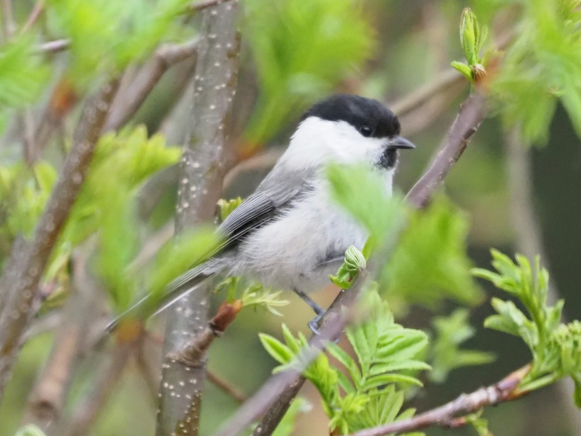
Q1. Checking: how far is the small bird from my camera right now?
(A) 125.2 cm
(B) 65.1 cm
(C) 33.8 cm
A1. C

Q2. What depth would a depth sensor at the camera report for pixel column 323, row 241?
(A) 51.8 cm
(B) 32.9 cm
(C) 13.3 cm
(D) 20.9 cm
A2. B

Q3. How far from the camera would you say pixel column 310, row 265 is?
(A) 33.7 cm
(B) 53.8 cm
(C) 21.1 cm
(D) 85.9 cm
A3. A

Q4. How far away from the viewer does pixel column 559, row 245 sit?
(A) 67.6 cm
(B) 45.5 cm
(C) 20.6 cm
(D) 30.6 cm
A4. B

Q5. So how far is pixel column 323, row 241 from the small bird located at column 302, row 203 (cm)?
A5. 1.5 cm

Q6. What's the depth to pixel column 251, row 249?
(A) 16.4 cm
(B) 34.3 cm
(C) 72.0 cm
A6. B

